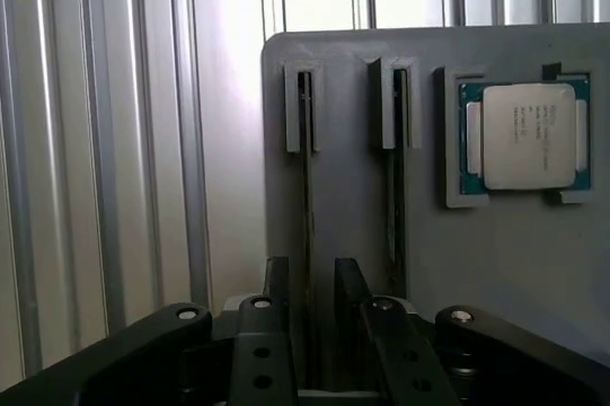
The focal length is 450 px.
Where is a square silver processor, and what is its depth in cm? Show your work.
Location: (529, 117)
Opposite edges: (528, 84), (528, 188)
Span in pixels = 188 - 84 = 104 px
Physical span ≈ 4.2 cm
Distance = focal length * physical span / span in pixels = 450 * 4.2 / 104 = 18.2 cm
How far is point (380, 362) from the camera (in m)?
0.081
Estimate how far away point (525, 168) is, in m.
0.177
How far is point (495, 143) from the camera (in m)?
0.176
